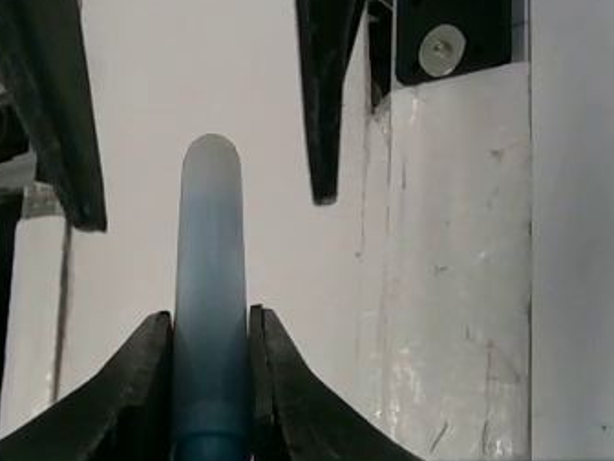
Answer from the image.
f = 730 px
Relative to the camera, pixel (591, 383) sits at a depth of 34.5 cm.
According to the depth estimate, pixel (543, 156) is 37.5 cm from the camera.
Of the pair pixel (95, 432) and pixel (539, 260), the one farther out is pixel (539, 260).
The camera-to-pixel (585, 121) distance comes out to 36.2 cm.
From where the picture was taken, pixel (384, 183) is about 44.4 cm away.
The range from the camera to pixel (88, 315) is 66.7 cm.
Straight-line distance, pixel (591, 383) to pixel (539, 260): 6.2 cm.
